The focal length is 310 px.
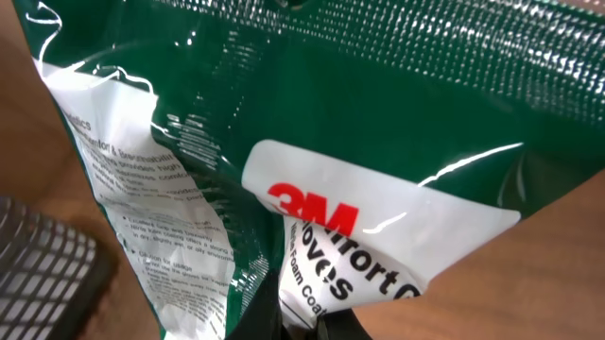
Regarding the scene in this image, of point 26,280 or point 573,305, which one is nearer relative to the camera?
point 573,305

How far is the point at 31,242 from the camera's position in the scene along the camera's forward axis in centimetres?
45.0

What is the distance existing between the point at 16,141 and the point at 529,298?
104.3 centimetres

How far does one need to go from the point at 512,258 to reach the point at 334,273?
1.365 ft

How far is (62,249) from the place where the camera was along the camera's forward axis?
0.495 m

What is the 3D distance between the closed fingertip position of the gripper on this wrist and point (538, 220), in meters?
0.428

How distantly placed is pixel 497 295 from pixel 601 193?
0.189 metres

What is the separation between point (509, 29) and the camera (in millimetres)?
52

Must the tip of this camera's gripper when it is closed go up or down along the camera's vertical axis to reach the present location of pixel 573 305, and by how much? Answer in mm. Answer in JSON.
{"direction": "down", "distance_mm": 117}

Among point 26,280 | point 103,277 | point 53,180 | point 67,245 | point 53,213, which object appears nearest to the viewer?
point 26,280

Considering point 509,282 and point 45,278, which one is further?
point 45,278

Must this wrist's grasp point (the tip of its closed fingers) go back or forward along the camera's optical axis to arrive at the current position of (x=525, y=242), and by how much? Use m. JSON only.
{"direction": "forward", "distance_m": 0.288}

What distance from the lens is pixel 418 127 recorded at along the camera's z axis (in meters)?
0.057

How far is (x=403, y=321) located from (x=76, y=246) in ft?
1.760

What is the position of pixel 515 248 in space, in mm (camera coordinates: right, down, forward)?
(272, 101, 383)

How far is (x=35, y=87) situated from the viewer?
2.493 feet

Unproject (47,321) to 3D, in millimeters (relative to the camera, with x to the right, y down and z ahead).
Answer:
(-407, 247, 491)

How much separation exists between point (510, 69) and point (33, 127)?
999 mm

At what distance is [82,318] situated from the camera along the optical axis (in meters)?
0.529

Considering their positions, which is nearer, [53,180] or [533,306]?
[533,306]

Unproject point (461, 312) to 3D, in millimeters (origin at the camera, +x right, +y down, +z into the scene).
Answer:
(195, 173, 367)

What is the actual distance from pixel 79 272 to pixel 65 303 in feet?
0.170

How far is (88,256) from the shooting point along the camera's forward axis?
543 mm

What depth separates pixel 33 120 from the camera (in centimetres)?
75.9

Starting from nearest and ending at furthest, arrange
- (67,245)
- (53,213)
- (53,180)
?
(67,245)
(53,213)
(53,180)

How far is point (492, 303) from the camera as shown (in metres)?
0.361

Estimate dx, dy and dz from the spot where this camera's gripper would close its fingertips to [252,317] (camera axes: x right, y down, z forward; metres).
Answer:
(-0.009, -0.004, -0.032)
